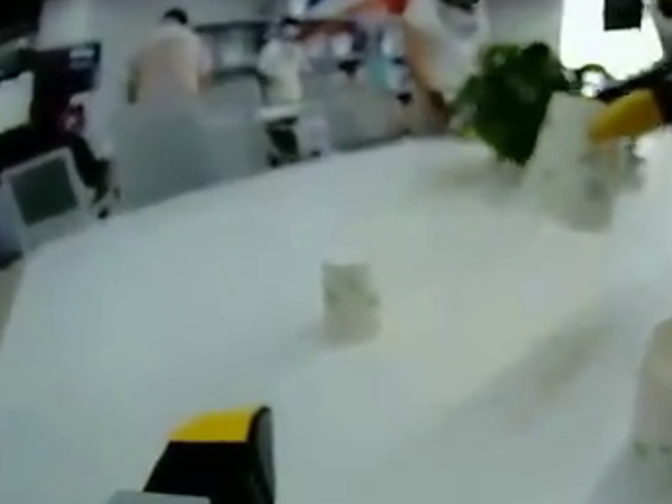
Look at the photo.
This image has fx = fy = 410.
Question: Next: the green plant at x=513, y=92 or the white cup at x=563, y=148, which is closer to the camera?
Answer: white cup

Question: Work out how far point x=567, y=271 is from the camera's viewpoint. [millimetres] Digits only.
Answer: 465

Question: Quick one: depth of point x=435, y=218? [millimetres] Digits only.
Answer: 689

Question: how far away is the smaller-looking cup at x=351, y=296 from the camera in this shot
[millimetres] Digits only.
Answer: 396

Question: If I'm looking through this camera, how far away is point x=359, y=228? [millimetres] Digits only.
Answer: 686

Question: camera to point x=443, y=180 longer than camera to point x=184, y=413? Yes or no?
Answer: yes

